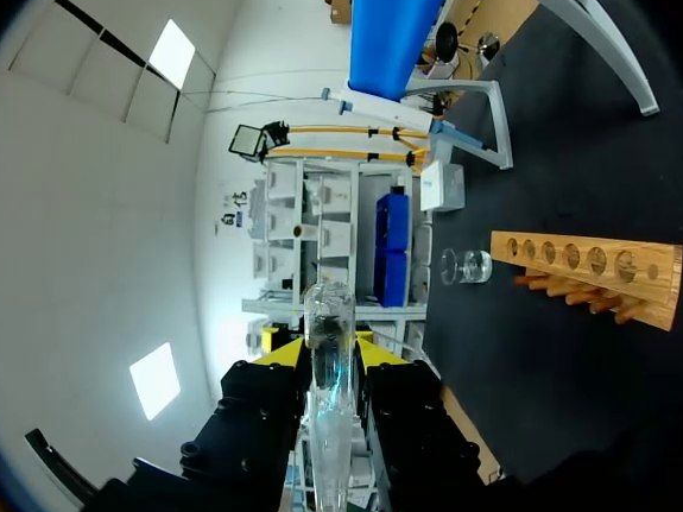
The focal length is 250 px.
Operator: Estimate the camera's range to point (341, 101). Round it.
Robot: 0.3 m
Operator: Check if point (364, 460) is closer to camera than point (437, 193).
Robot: no
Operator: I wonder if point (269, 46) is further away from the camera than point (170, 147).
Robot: yes
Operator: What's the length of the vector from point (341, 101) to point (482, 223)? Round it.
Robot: 0.3 m
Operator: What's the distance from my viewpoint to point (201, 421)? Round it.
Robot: 2.3 m
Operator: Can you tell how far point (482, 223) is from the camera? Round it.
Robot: 0.4 m
